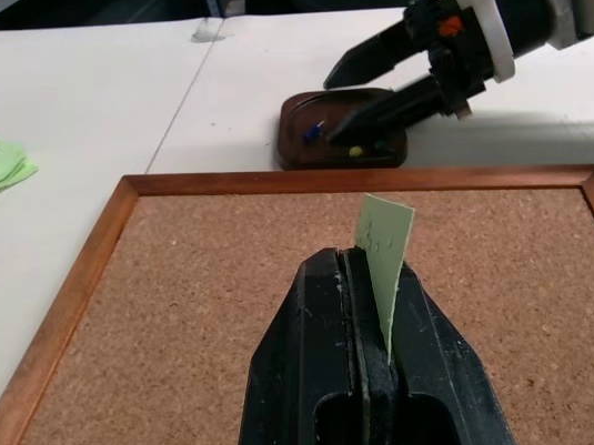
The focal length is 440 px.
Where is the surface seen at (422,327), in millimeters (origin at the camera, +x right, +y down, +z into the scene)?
(19, 16, 67)

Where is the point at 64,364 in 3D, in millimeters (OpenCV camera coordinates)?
(-111, 68, 208)

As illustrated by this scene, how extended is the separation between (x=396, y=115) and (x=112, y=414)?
0.737ft

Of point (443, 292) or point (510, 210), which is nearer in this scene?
point (443, 292)

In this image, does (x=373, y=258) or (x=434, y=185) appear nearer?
(x=373, y=258)

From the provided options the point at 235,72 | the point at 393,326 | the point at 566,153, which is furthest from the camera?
the point at 235,72

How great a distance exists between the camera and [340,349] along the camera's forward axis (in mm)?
63

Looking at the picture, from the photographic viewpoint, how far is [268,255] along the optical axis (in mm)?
240

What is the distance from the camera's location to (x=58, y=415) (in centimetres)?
19.1

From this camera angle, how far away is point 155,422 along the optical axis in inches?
7.20

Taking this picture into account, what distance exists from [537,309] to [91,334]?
0.215 metres

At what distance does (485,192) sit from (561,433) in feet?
0.441

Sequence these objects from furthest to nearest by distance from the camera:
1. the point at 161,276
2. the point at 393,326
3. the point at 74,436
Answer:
the point at 161,276
the point at 74,436
the point at 393,326

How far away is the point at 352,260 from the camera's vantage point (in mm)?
81

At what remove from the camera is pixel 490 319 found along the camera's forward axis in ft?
0.652

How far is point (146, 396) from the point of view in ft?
0.629

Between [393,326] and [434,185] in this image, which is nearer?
[393,326]

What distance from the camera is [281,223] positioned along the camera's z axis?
25.6 centimetres

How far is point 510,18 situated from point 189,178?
0.702ft

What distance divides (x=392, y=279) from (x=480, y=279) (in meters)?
0.164

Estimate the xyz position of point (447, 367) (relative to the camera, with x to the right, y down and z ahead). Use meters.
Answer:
(0.022, 0.021, 0.063)

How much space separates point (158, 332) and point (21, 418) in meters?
0.067

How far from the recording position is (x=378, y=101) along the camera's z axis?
280 mm
